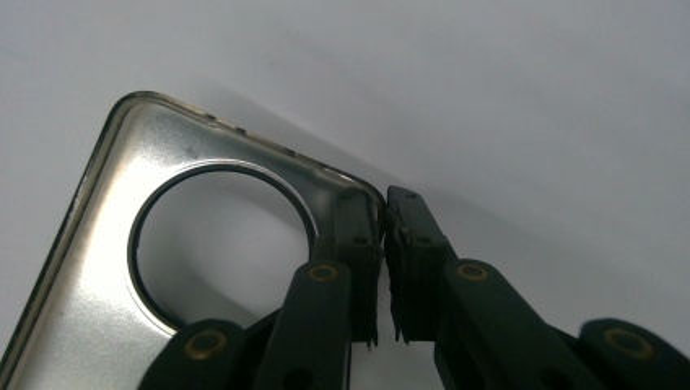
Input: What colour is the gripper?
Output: Black
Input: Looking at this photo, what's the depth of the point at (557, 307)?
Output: ~4.7 inches
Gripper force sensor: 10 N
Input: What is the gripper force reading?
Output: 10 N
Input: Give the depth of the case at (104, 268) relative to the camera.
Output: ~4.2 inches
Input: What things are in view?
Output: A phone case and gripper fingers
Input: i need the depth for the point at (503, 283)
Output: ~2.7 inches
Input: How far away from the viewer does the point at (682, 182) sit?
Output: ~4.8 inches
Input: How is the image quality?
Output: Dim, slightly soft and grainy
